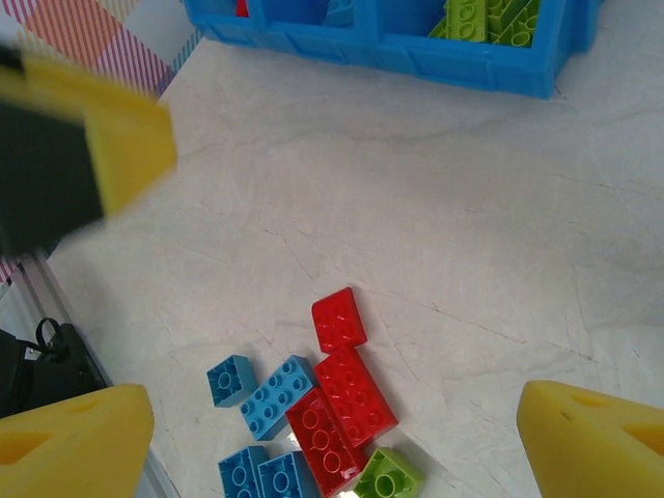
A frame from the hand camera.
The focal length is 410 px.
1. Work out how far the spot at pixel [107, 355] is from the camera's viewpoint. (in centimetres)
It's about 45.8 centimetres away.
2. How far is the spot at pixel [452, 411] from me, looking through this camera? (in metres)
The depth is 0.266 metres.
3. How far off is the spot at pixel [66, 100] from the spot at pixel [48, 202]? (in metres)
Somewhere around 0.034 metres.
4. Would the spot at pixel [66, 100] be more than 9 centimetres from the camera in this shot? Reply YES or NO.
YES
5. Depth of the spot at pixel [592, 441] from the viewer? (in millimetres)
Roughly 68 millimetres.
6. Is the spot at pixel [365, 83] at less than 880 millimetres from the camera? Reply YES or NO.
YES
